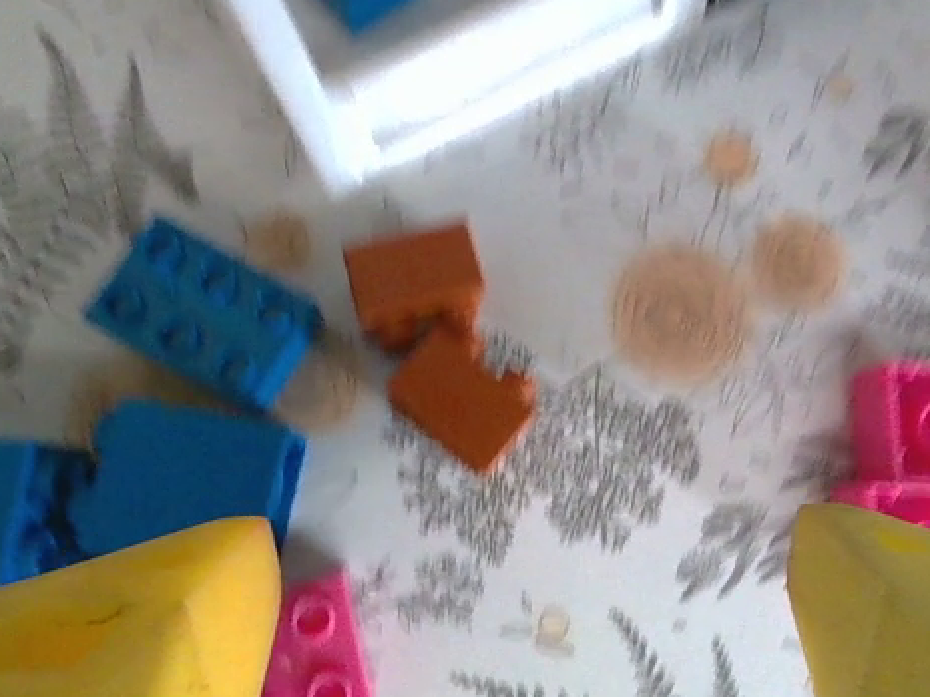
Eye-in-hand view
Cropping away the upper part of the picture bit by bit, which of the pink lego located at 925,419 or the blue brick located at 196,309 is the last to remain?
The pink lego.
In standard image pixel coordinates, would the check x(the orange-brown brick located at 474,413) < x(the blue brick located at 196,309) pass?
No.
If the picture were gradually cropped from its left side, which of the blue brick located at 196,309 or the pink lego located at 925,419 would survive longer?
The pink lego.
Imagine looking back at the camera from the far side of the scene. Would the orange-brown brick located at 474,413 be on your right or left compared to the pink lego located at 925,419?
Right.
